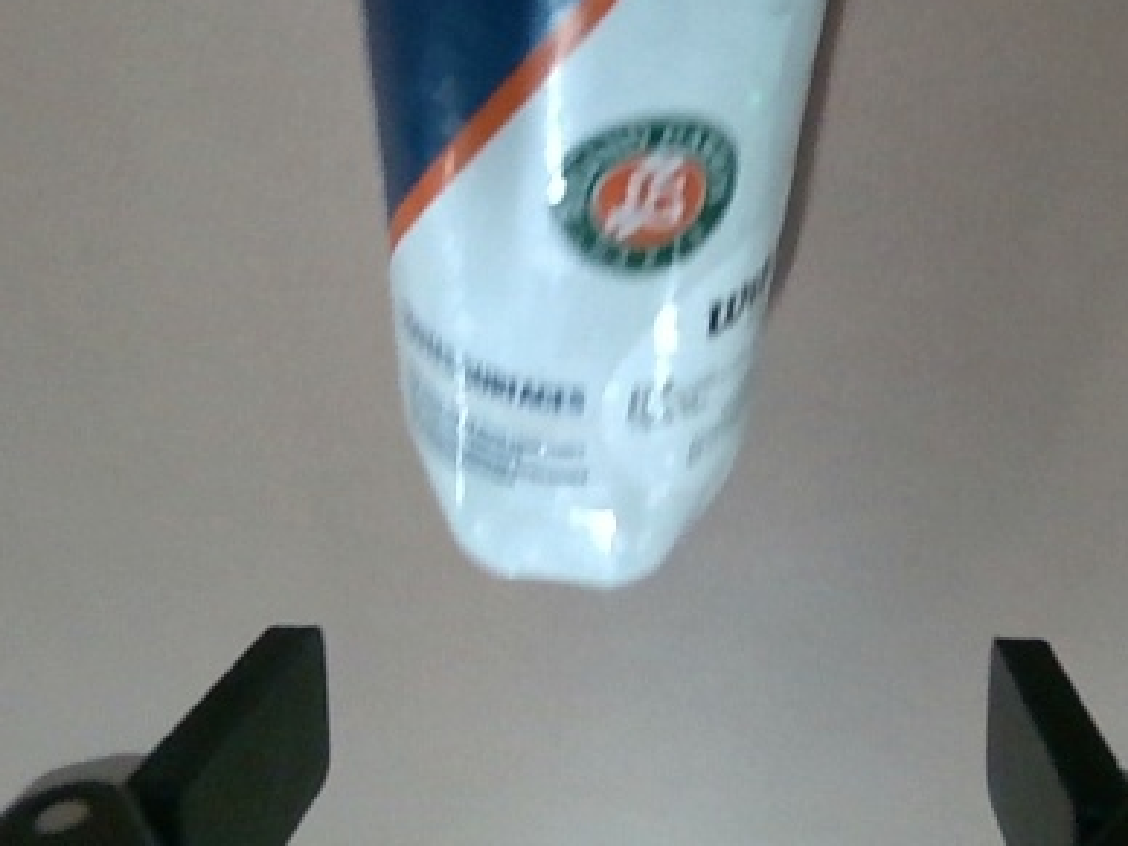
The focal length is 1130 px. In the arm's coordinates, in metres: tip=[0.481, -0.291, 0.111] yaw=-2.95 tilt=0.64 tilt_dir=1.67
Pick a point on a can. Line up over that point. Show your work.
Can: at (606, 62)
Where the gripper would land: (690, 432)
Gap right in the image ≈ -0.008 m
Gap up in the image ≈ 0.081 m
Image right, in the arm's axes = (cos(yaw), sin(yaw)) = (cos(-2.95), sin(-2.95)) = (-0.982, -0.190)
Image up, in the arm's axes = (-sin(yaw), cos(yaw)) = (0.190, -0.982)
Move = gap right × image right + gap up × image up = -0.008 × (-0.982, -0.190) + 0.081 × (0.190, -0.982) = (0.023, -0.078) m
Target = tip + move = (0.481, -0.291) + (0.023, -0.078) = (0.504, -0.369) m
Length of the move = √(0.023² + (-0.078)²) = 0.081 m
Lined up before moving (within 0.02 m)? 0.081 ≥ 0.02, so no
